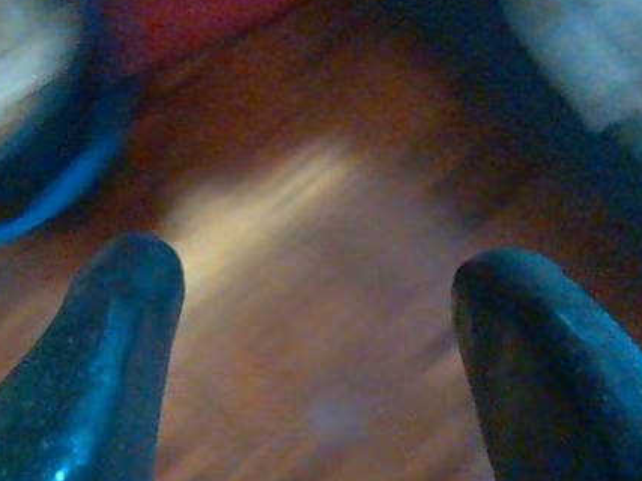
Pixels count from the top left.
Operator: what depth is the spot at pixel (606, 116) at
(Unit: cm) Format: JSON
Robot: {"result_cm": 52.6}
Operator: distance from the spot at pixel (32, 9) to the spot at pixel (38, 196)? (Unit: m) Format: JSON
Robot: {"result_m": 0.163}
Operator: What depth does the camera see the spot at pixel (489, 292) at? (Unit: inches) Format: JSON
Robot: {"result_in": 3.7}
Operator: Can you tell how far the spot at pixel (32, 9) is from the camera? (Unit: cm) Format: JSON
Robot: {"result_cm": 50.6}
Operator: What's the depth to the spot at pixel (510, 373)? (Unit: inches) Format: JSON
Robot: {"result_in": 3.3}
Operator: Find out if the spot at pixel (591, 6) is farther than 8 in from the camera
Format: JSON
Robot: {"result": true}
